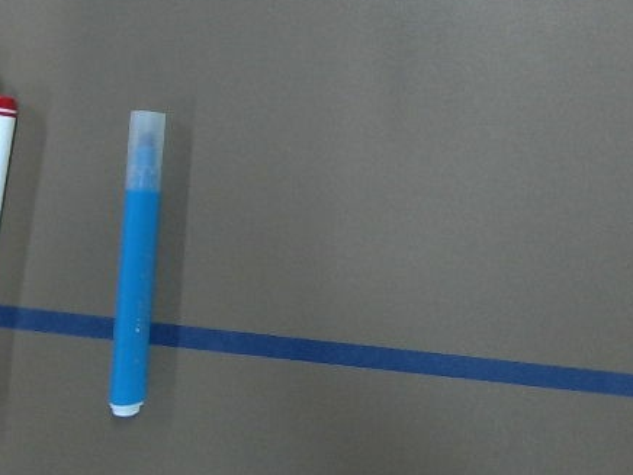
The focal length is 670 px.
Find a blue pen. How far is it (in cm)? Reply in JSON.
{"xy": [148, 125], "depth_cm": 30.0}
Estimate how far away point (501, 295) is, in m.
0.301
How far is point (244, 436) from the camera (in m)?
0.300
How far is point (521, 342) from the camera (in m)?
0.300
